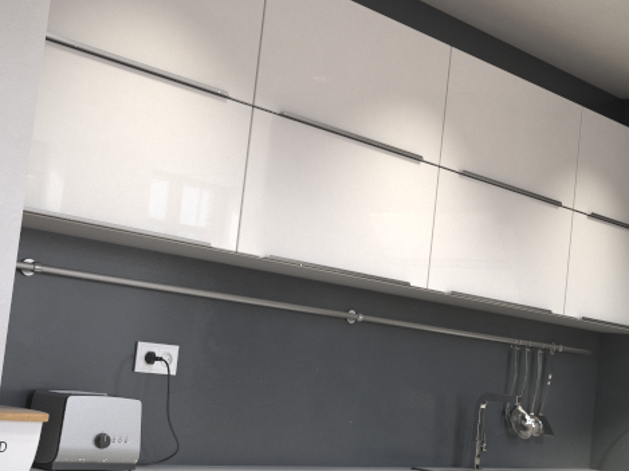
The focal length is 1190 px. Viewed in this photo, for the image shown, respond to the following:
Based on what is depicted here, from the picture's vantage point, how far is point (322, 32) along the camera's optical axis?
135 inches

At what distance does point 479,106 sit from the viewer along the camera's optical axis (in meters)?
3.97

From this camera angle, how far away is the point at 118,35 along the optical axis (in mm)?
2908

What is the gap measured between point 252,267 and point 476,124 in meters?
0.93

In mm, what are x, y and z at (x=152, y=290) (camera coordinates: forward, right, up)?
(3384, -455, -156)

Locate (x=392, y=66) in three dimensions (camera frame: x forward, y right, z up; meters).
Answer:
(3.64, 0.24, 0.52)

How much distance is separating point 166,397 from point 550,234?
1613mm

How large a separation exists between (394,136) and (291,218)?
0.51 m

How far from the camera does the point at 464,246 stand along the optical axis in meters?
3.91

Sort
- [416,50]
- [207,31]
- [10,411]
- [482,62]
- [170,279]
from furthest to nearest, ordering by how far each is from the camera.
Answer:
[482,62], [416,50], [170,279], [207,31], [10,411]

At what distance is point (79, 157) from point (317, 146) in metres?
0.80

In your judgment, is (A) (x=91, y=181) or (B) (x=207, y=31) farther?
(B) (x=207, y=31)

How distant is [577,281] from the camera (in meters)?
4.42

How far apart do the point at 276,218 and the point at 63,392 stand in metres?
0.73

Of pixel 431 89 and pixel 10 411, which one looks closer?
pixel 10 411

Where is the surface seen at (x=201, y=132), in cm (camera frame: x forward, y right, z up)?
(310, -29, 27)

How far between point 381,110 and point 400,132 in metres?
0.11

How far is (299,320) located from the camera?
381 cm

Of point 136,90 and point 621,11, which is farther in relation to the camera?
point 621,11

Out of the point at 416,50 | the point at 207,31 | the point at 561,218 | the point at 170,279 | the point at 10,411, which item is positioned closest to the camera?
the point at 10,411

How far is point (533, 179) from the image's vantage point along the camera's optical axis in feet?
13.8

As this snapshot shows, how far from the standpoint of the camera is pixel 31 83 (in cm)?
241

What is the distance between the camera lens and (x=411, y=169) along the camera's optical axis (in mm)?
3707
